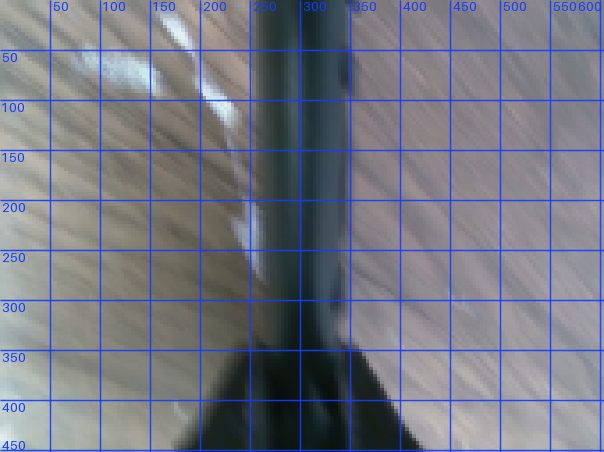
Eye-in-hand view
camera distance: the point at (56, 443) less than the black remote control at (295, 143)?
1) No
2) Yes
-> 1
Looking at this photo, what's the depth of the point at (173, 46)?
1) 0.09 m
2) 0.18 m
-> 1
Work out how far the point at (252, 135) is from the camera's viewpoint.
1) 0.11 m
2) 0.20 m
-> 1
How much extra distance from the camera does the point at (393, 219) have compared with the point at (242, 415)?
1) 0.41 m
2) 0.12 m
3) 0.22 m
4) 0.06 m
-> 4
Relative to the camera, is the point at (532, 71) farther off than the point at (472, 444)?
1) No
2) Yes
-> 1
